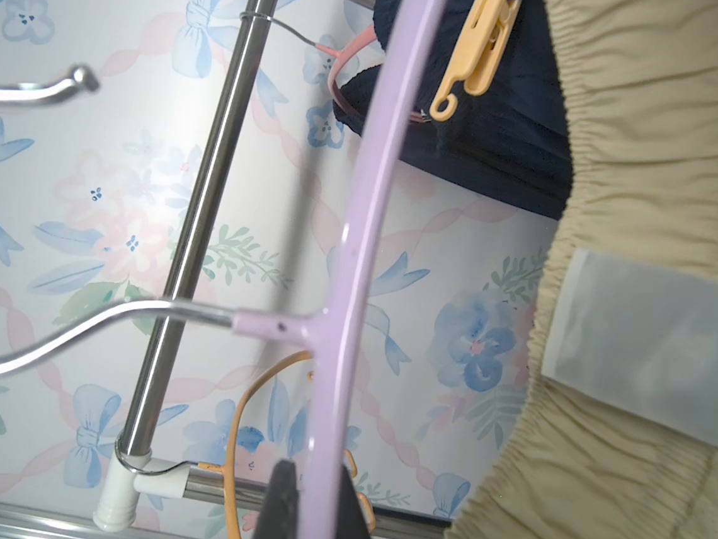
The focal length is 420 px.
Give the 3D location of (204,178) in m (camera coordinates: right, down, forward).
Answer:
(-0.119, -0.065, 0.308)

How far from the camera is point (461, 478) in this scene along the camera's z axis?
2.346ft

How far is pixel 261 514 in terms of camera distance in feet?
0.25

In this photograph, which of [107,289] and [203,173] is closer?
[203,173]

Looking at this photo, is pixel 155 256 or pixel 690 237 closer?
pixel 690 237

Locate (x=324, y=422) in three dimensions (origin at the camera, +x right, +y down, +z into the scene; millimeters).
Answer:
(-6, 22, 66)

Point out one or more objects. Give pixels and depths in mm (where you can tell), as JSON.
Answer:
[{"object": "light orange clothespin", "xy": [480, 31], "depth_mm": 195}, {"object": "lilac hanger", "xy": [357, 208]}]

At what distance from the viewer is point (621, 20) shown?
0.416ft

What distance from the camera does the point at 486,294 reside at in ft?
2.17

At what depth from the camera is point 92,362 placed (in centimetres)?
55.5

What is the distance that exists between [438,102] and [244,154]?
397 mm

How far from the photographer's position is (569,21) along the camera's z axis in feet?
0.43

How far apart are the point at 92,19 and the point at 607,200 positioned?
0.59 m

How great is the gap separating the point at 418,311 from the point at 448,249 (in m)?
0.10

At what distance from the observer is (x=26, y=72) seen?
474 millimetres

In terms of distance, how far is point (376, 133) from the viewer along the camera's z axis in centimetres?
6.2

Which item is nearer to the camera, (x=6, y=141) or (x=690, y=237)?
(x=690, y=237)

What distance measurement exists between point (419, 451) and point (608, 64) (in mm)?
645
